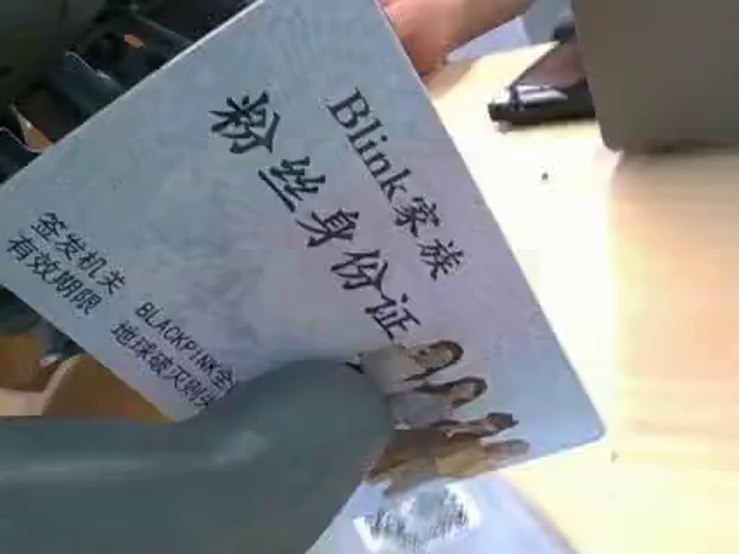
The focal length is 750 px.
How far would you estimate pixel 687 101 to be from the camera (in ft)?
1.095

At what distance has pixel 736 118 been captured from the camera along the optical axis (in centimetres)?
33.2

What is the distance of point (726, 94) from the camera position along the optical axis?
0.325 meters

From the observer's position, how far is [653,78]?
33.1 centimetres
